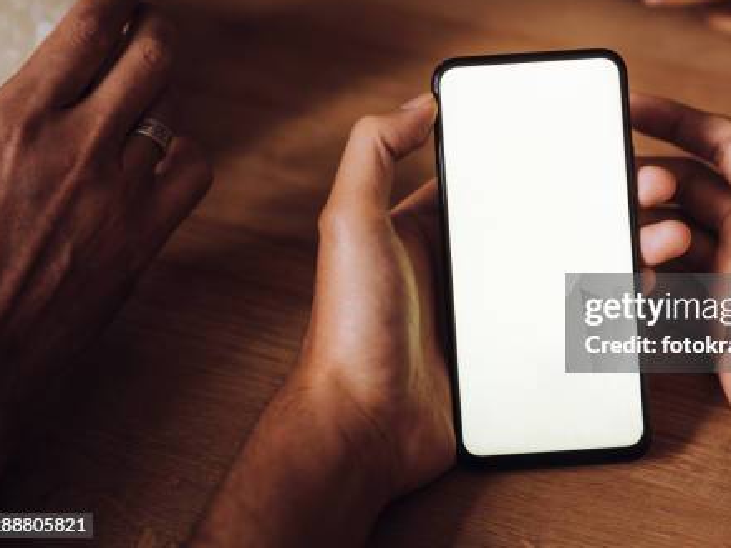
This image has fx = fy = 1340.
In camera coordinates, the white smartphone located at (529, 245) has a depth of 20 in.
In this image, the depth of the black phone case located at (446, 254) is roughly 20 in.
Relative to the camera, the surface at (622, 421) sits at a depth of 20 in.
The z-distance from the camera to the surface at (663, 282) is 21 in.
